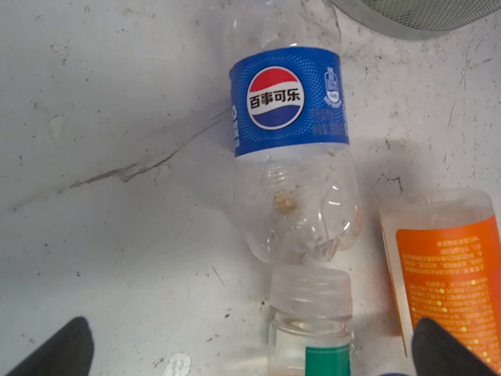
Find the offset of the blue-labelled bottle near [277, 131] from the fingertip point, expressed in the gripper frame. Measure in centimeters. Return JSON. Positive means left and down and forward.
Answer: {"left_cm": -1.2, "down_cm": -3.4, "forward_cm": 6.9}
how far ahead of the gripper tips is the orange bottle near [441, 234] along its axis
Measure in centimeters. Return JSON.
Answer: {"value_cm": 6.3}
Should the end effector go left or right so it's aligned with the orange bottle near [441, 234]? Return JSON.
Answer: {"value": "right"}
